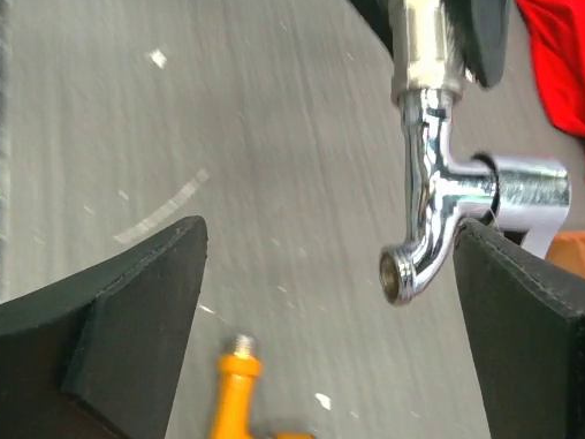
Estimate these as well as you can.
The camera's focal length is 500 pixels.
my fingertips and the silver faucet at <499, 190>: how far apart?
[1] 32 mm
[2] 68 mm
2
